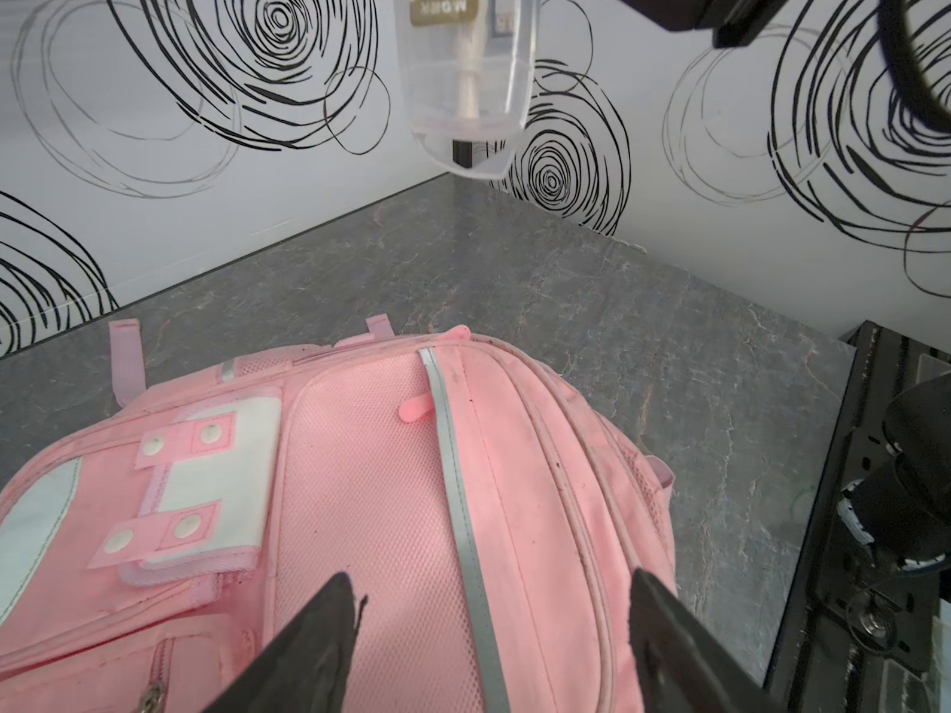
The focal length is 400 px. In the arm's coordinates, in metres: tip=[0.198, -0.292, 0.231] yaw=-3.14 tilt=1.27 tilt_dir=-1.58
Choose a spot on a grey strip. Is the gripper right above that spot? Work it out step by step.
Grey strip: at (496, 686)
Going straight down, the gripper lands at: (477, 685)
Gap right in the picture ~ 0.008 m
Gap up in the picture ~ 0.000 m
Picture right, in the arm's axes = (cos(yaw), sin(yaw)) = (cos(-3.14), sin(-3.14)) = (-1.000, -0.002)
Picture up, in the arm's axes = (-sin(yaw), cos(yaw)) = (0.002, -1.000)
Move = gap right * picture right + gap up * picture up = 0.008 * (-1.000, -0.002) + 0.000 * (0.002, -1.000) = (-0.008, 0.000) m
New position = tip + move = (0.198, -0.292) + (-0.008, 0.000) = (0.190, -0.292) m
Length of the move = sqrt((-0.008)**2 + 0.000**2) = 0.008 m
Lined up (within 0.02 m)? 0.008 < 0.02, so yes
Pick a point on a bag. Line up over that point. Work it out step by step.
Bag: at (412, 462)
Going straight down, the gripper lands at: (477, 685)
Gap right in the picture ~ -0.040 m
Gap up in the picture ~ 0.098 m
Picture right, in the arm's axes = (cos(yaw), sin(yaw)) = (cos(-3.14), sin(-3.14)) = (-1.000, -0.002)
Picture up, in the arm's axes = (-sin(yaw), cos(yaw)) = (0.002, -1.000)
Move = gap right * picture right + gap up * picture up = -0.040 * (-1.000, -0.002) + 0.098 * (0.002, -1.000) = (0.040, -0.098) m
New position = tip + move = (0.198, -0.292) + (0.040, -0.098) = (0.238, -0.390) m
Length of the move = sqrt(0.040**2 + (-0.098)**2) = 0.106 m
Lined up before moving (within 0.02 m)? 0.106 >= 0.02, so no
